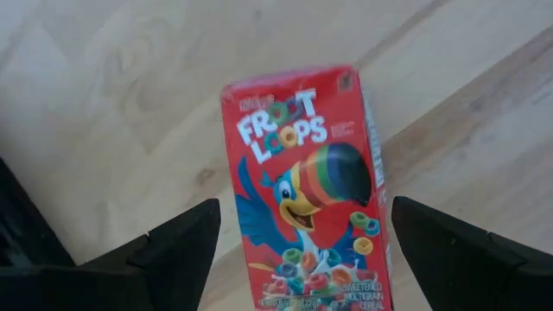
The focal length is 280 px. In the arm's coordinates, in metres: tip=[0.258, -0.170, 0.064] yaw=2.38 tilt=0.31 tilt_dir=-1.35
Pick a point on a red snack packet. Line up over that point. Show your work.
Red snack packet: at (304, 147)
Going straight down, the gripper lands at: (317, 183)
Gap right in the image ≈ -0.007 m
Gap up in the image ≈ 0.019 m
Image right, in the arm's axes = (cos(yaw), sin(yaw)) = (cos(2.38), sin(2.38)) = (-0.724, 0.690)
Image up, in the arm's axes = (-sin(yaw), cos(yaw)) = (-0.690, -0.724)
Move = gap right × image right + gap up × image up = -0.007 × (-0.724, 0.690) + 0.019 × (-0.690, -0.724) = (-0.008, -0.019) m
Target = tip + move = (0.258, -0.170) + (-0.008, -0.019) = (0.250, -0.189) m
Length of the move = √((-0.008)² + (-0.019)²) = 0.021 m
Lined up before moving (within 0.02 m)? 0.021 ≥ 0.02, so no
